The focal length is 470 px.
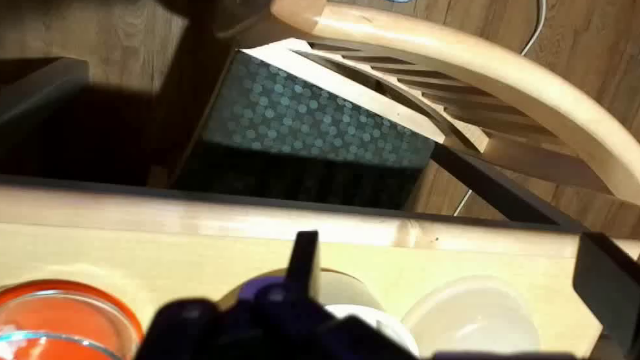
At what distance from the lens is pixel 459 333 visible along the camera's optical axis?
1.868 feet

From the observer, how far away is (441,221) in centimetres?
55.7

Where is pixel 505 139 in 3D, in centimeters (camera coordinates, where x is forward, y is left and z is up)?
(72.0, -28.8, 6.4)

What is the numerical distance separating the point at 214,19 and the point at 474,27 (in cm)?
68.3

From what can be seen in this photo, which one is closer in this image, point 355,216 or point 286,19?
point 286,19

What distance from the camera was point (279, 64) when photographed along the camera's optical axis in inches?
28.95

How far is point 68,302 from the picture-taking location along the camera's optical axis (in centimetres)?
45.0

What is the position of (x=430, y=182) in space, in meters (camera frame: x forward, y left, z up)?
(1.394, -0.330, -0.008)

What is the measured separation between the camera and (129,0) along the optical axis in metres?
1.054

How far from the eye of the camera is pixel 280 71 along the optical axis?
0.742 metres

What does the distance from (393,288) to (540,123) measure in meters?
0.247

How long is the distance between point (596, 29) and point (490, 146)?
0.923 m

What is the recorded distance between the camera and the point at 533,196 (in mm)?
748

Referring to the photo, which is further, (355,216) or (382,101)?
(382,101)

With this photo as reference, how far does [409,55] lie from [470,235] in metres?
0.272

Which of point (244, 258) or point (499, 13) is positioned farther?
point (499, 13)

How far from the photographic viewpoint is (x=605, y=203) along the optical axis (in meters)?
1.641
